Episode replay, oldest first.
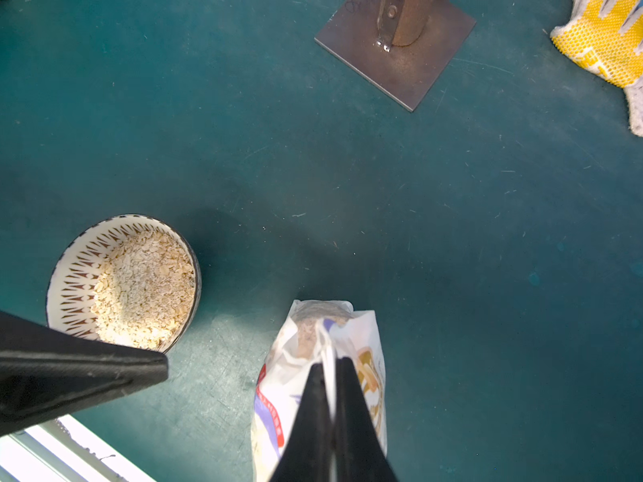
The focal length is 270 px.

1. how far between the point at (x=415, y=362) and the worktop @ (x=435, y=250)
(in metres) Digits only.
0.108
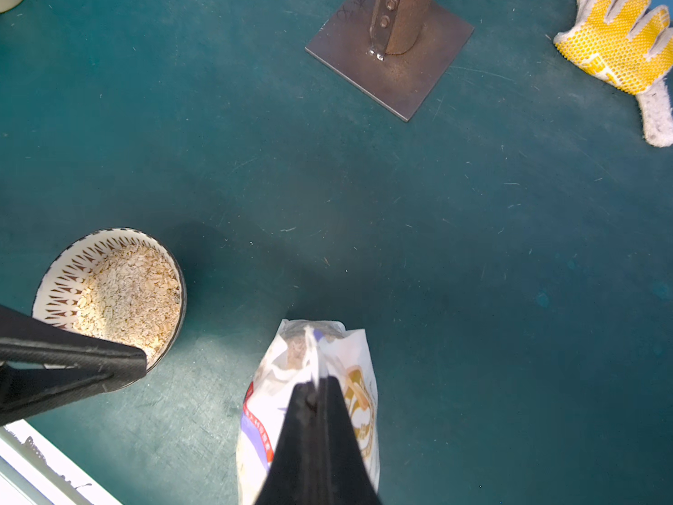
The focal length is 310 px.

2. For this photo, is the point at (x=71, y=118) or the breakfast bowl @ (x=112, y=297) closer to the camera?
breakfast bowl @ (x=112, y=297)
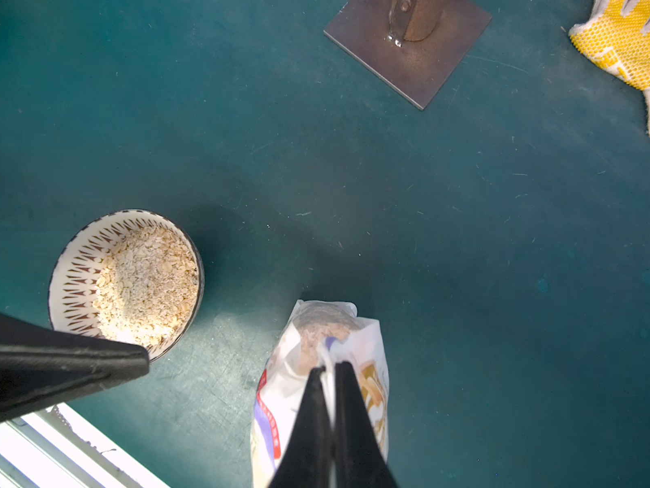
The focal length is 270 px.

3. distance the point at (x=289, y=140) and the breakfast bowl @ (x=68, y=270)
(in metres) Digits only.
0.223
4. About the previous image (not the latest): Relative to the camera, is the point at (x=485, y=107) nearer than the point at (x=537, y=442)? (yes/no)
No.
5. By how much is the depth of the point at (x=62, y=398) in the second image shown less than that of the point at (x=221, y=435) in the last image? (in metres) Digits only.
0.125
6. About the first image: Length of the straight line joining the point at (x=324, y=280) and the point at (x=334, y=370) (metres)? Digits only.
0.186
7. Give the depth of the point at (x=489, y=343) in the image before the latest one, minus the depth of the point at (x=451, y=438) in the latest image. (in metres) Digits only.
0.046
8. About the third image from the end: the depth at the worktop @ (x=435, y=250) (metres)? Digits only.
0.289
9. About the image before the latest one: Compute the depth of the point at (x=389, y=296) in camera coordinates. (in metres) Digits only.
0.308
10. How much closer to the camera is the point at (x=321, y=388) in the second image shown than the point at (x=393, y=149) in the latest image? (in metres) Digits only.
0.209
